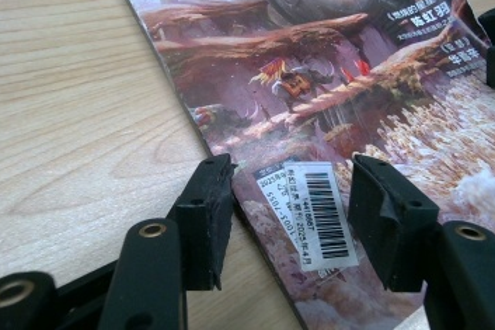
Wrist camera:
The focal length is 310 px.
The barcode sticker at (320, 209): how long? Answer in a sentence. A ruler laid along the barcode sticker at (320, 209) would read about 1.4 inches.
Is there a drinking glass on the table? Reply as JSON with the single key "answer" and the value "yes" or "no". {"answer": "no"}
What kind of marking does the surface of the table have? The table has a pale wood grain pattern.
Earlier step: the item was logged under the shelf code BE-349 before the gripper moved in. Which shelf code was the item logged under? The item was logged under shelf code BE-349.
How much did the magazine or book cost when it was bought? I can't tell from the photo what was paid for it.
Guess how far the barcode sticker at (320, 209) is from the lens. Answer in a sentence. The estimated depth of the barcode sticker at (320, 209) from the camera is 3.8 inches.
